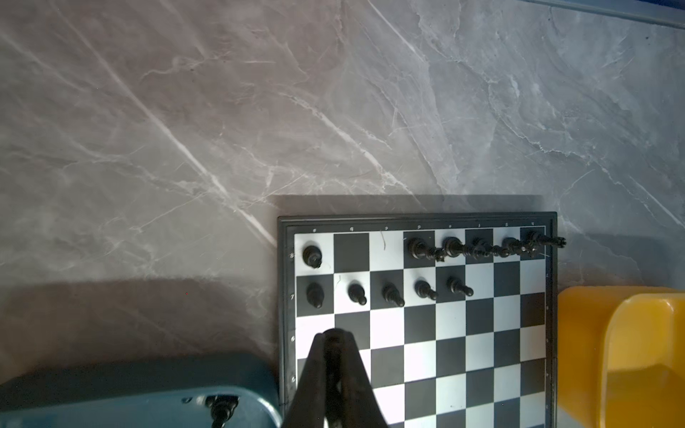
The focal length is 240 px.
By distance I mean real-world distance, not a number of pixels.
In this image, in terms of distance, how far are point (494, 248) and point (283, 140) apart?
0.750 feet

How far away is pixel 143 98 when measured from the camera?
21.2 centimetres

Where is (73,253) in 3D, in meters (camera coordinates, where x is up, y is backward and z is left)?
(-0.035, -0.202, 0.220)

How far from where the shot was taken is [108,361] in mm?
207

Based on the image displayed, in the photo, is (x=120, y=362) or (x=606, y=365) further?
(x=606, y=365)

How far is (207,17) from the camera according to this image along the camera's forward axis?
22.1 cm

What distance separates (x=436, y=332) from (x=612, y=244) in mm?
291

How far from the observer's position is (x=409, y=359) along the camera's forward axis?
242mm

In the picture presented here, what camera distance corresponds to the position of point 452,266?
0.25 metres

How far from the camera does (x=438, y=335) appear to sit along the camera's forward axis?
0.25 metres

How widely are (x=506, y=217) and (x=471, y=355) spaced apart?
145 millimetres

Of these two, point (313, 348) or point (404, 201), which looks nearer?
point (313, 348)

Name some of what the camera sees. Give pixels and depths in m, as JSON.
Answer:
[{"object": "tabletop", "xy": [186, 111], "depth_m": 0.219}, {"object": "board", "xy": [420, 356], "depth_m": 0.244}, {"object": "dark teal tray", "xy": [255, 373], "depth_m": 0.196}]

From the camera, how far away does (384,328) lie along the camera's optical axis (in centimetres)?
23.6

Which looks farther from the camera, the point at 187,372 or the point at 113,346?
the point at 113,346

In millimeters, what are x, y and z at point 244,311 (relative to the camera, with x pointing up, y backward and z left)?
(-91, -230, 86)

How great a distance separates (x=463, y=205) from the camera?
277 mm

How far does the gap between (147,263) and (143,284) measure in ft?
0.06
